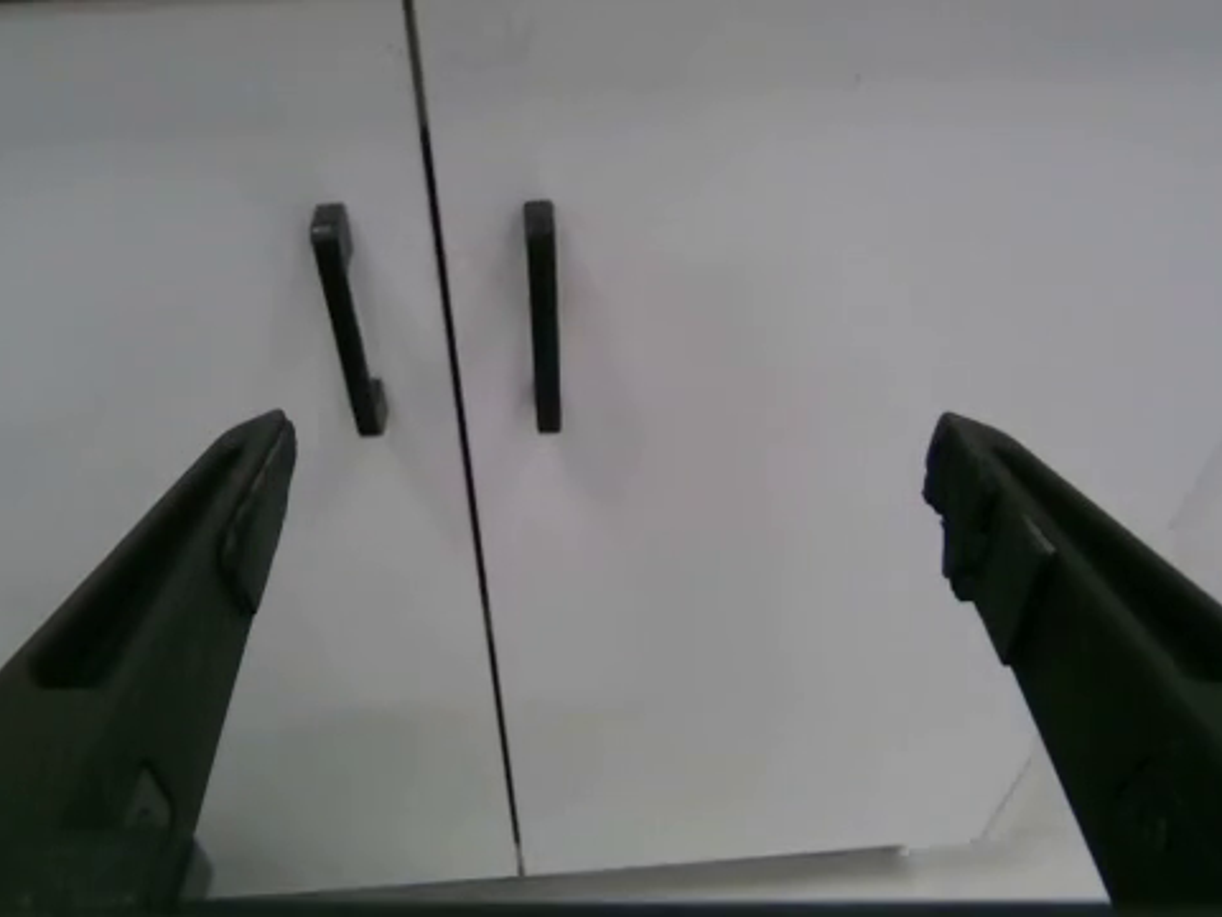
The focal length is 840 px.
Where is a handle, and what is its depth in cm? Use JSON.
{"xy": [327, 233], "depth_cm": 30.8}
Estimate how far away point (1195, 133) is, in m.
0.308
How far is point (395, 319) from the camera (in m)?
0.351
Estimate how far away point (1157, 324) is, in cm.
35.8
